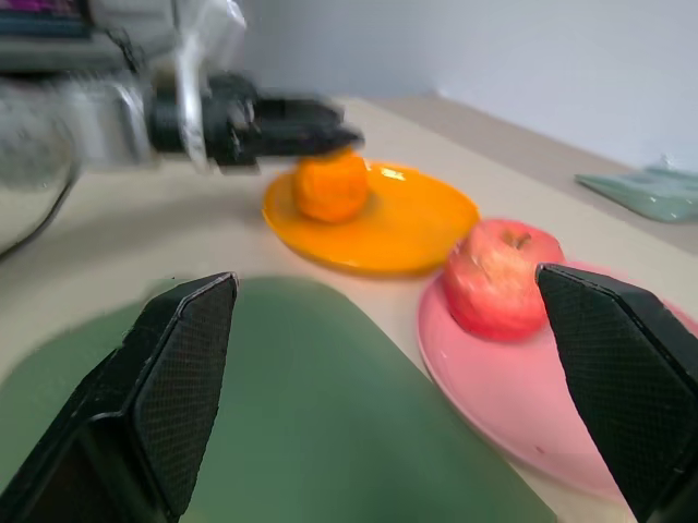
Prompt: Give the pixel coordinates of a yellow plate.
Response: column 409, row 228

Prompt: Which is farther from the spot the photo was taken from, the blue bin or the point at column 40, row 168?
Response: can't see any blue bin

Prompt: For this image, determine the depth of the orange. (Unit: millimetres) Leave out the unit.
Response: 368

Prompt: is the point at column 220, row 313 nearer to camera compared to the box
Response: box not visible

